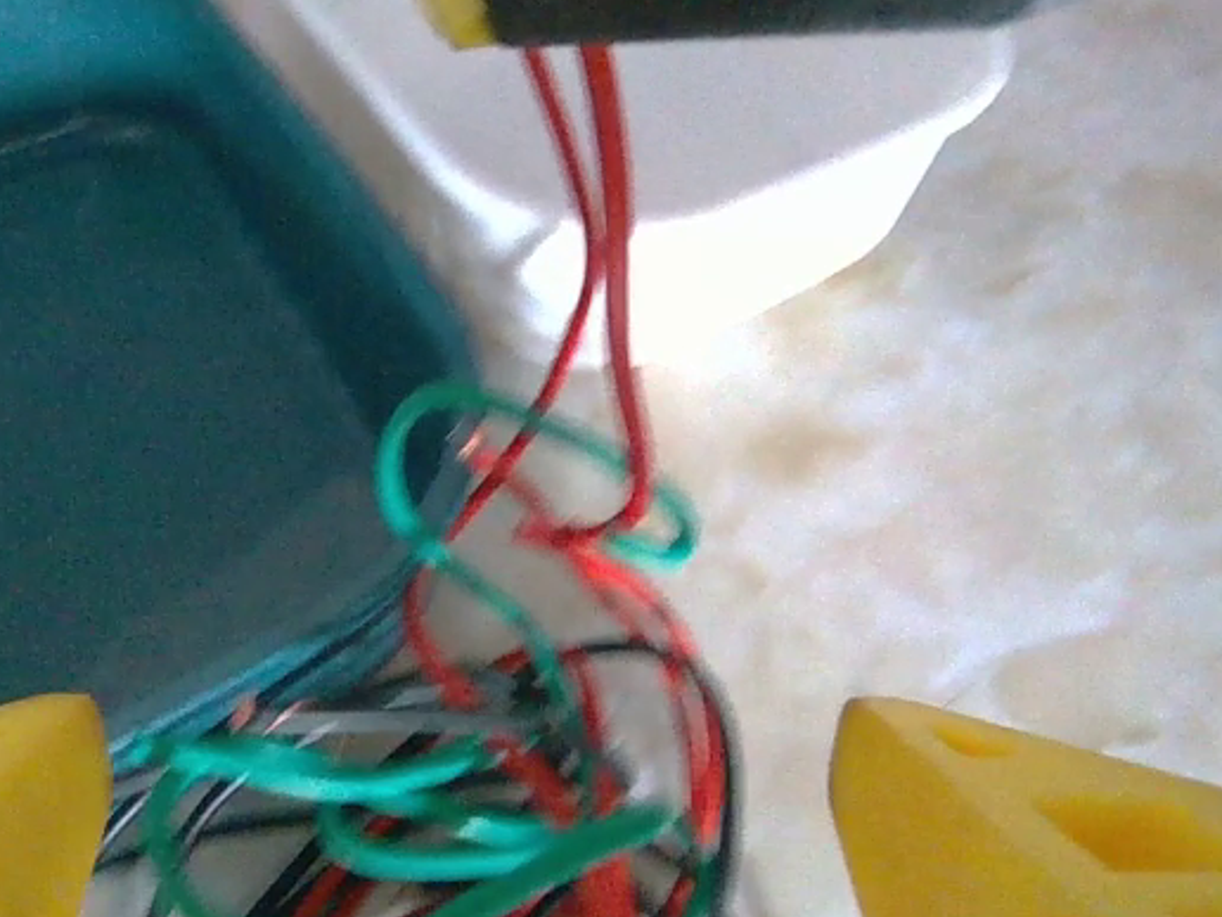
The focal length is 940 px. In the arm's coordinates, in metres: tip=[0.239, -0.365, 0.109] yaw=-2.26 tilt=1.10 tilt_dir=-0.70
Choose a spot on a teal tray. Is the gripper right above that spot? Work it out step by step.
Teal tray: at (20, 375)
Going straight down, the gripper lands at: (475, 859)
Error right in the picture ~ -0.115 m
Error up in the picture ~ 0.108 m
Picture right, in the arm's axes = (cos(yaw), sin(yaw)) = (cos(-2.26), sin(-2.26)) = (-0.636, -0.772)
Picture up, in the arm's axes = (-sin(yaw), cos(yaw)) = (0.772, -0.636)
Move = error right * picture right + error up * picture up = -0.115 * (-0.636, -0.772) + 0.108 * (0.772, -0.636) = (0.157, 0.020) m
Target = tip + move = (0.239, -0.365) + (0.157, 0.020) = (0.396, -0.345) m
Length of the move = sqrt(0.157**2 + 0.020**2) = 0.158 m
Lined up (within 0.02 m)? 0.158 >= 0.02, so no
